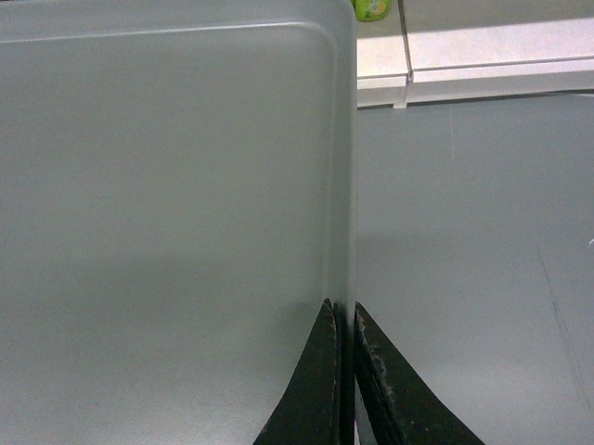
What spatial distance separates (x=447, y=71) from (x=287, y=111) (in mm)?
1019

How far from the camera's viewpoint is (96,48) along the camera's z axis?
173 millimetres

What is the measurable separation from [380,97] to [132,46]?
100.6 cm

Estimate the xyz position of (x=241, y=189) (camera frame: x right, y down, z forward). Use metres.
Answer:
(-0.022, -0.014, 0.130)

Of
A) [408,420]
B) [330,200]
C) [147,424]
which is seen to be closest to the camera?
[408,420]

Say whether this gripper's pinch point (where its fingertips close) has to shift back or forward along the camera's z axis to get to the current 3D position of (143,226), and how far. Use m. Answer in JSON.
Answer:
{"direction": "forward", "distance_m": 0.025}

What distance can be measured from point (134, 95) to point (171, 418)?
0.420 ft

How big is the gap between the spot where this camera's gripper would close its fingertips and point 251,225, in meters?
0.042

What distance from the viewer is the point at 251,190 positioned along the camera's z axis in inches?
5.08

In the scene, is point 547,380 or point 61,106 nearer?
point 61,106

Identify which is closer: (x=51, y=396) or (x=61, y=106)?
(x=51, y=396)

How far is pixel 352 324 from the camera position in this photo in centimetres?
8.7

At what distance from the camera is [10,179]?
0.143 metres

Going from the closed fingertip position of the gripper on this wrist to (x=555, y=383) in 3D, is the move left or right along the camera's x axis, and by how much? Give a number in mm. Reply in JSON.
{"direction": "right", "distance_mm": 538}

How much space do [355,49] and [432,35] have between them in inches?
43.10

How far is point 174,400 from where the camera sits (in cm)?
9.9

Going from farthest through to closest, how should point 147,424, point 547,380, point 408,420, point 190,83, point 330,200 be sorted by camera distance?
point 547,380, point 190,83, point 330,200, point 147,424, point 408,420

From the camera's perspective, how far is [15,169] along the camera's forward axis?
5.72 inches

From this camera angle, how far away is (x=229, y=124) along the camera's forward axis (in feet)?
0.472

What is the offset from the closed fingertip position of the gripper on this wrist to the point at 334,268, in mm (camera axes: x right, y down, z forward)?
(0, -12, 6)

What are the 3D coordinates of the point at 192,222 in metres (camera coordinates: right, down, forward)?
(-0.037, -0.002, 0.125)

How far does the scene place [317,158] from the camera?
0.432 feet

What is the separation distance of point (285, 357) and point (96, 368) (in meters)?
0.054

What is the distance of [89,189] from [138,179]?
1.9 cm

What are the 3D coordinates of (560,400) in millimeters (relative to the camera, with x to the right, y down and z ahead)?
(552, 369, 790)

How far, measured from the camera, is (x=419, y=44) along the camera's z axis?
1.046 meters

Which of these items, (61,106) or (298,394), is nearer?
(298,394)
